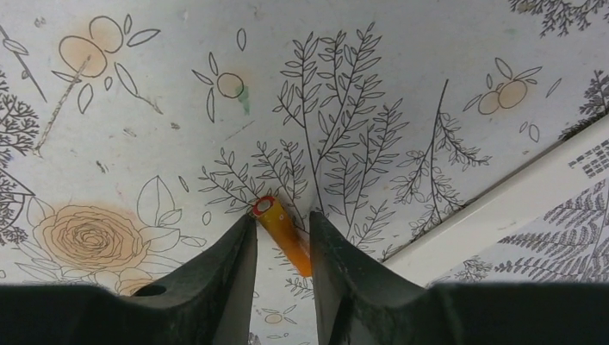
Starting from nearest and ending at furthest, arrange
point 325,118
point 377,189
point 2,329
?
1. point 2,329
2. point 325,118
3. point 377,189

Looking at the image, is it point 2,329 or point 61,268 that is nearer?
point 2,329

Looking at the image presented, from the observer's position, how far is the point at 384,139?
0.13 m

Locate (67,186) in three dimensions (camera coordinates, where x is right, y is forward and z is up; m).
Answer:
(-0.085, 0.128, -0.005)

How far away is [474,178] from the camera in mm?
151

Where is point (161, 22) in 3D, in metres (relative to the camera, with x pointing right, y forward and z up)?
(-0.039, 0.099, 0.041)

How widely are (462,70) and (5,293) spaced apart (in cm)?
12.5

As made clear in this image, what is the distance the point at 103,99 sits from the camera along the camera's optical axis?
0.11m

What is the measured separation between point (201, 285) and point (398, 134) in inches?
3.43

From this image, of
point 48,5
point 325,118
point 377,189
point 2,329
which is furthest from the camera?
point 377,189

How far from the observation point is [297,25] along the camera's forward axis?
10.5cm

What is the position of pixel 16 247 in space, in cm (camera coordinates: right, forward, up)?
(-11.6, 14.2, -3.0)

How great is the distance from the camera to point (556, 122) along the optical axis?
0.455ft

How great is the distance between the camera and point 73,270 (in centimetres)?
15.4

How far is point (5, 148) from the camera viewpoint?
0.12 m

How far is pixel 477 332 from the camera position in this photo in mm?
32

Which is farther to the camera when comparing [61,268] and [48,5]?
[61,268]

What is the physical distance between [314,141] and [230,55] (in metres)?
0.04

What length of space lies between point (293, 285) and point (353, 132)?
0.09 meters

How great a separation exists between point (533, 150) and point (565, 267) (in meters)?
0.09

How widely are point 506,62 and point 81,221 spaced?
16.1 centimetres

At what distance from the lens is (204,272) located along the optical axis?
84 mm
